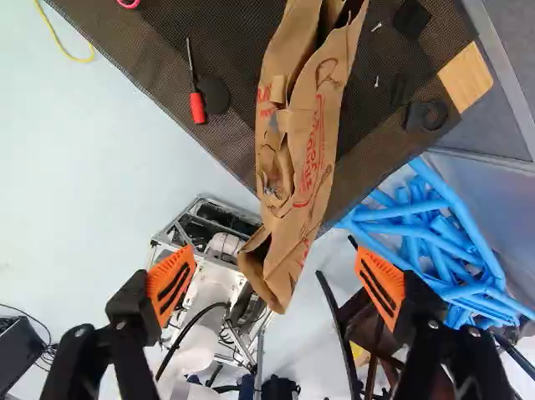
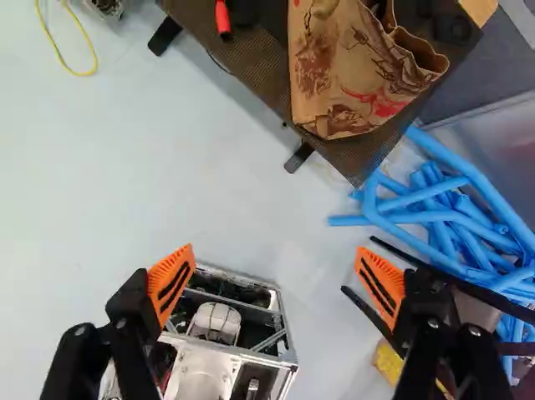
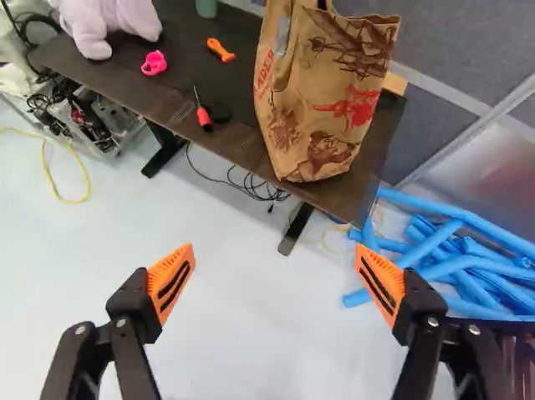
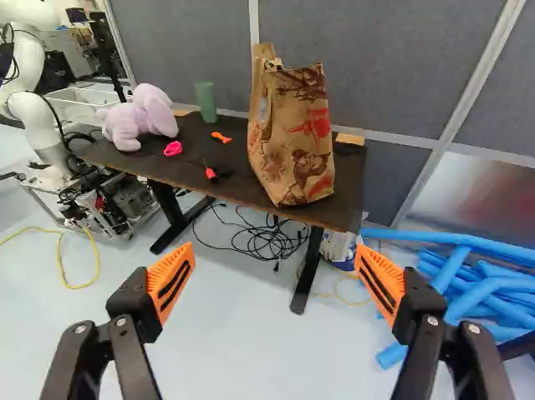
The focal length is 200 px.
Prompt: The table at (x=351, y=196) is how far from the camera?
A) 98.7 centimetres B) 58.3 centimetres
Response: B

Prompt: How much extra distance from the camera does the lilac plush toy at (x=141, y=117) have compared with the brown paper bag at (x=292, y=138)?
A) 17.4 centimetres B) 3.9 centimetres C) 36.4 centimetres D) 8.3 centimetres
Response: C

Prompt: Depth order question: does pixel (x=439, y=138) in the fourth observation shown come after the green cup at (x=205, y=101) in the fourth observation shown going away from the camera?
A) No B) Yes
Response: A

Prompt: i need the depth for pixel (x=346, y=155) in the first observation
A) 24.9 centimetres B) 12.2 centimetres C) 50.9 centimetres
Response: C

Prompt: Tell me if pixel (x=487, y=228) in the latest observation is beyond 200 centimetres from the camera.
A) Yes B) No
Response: B

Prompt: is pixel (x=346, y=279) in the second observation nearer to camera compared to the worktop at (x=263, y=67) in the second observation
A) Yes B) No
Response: B

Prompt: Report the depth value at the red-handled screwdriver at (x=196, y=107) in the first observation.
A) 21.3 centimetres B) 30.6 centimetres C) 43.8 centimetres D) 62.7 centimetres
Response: C

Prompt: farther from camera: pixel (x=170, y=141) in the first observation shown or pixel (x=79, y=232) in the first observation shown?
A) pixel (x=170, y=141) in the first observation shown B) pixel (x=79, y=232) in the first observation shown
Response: B

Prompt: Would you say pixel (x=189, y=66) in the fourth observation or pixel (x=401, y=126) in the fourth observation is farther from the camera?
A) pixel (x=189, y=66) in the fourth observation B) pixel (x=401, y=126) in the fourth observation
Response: A

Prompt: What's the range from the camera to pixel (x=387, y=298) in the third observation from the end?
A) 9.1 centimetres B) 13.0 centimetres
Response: B

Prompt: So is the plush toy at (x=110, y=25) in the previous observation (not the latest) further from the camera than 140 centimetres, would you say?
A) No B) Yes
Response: A

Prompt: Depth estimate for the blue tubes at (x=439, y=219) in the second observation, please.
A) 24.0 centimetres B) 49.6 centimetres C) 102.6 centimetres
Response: C

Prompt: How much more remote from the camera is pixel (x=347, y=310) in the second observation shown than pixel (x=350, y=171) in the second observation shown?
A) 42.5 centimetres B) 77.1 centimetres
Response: B

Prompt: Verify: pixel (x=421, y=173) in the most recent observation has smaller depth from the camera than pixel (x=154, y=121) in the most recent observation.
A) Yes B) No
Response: B

